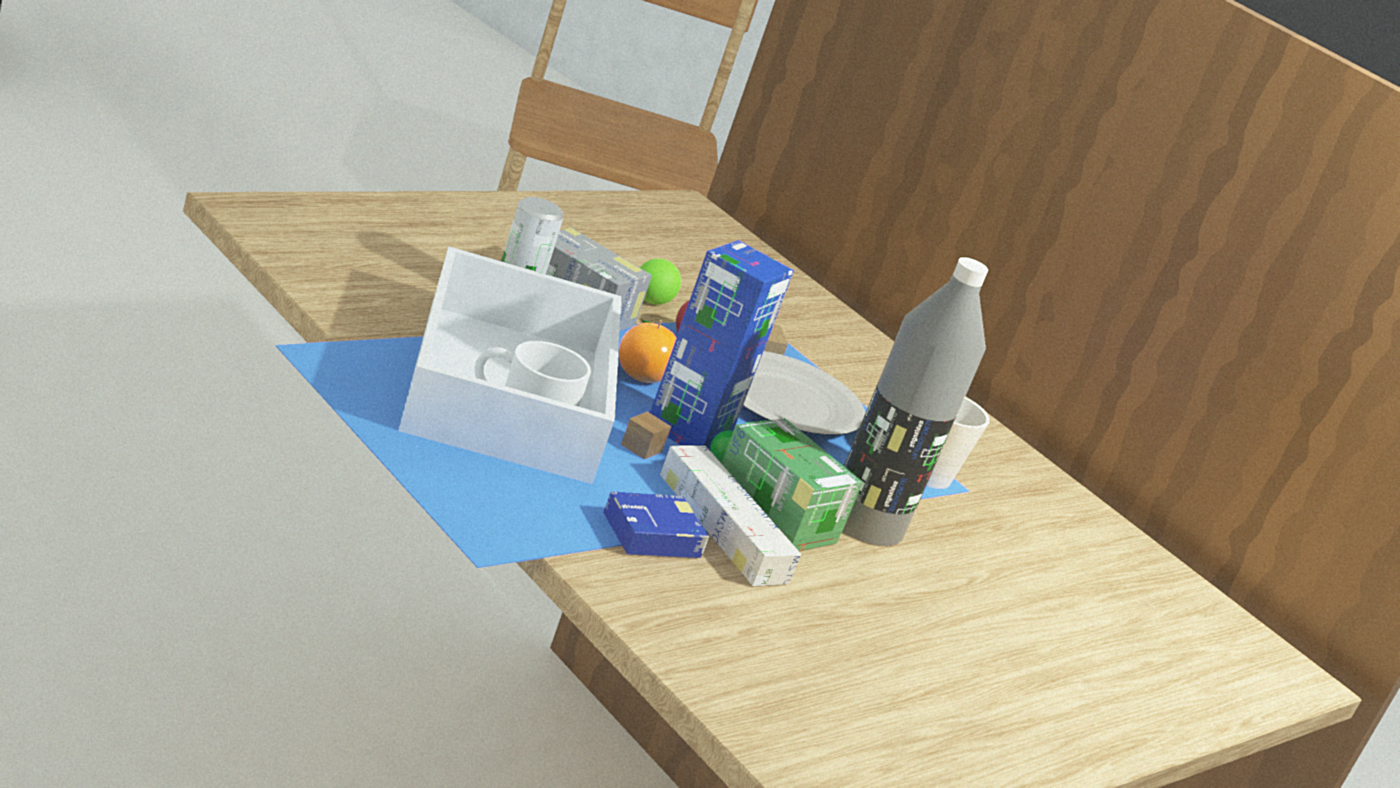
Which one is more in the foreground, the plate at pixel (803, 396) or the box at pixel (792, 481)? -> box
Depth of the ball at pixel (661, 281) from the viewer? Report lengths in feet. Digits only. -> 7.8
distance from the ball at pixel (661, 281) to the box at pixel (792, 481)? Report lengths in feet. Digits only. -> 1.6
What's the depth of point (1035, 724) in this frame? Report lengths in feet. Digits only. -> 6.0
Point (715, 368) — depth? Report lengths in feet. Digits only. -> 6.7
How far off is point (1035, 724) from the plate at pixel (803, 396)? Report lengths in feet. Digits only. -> 1.9
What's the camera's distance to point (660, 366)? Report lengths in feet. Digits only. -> 7.1
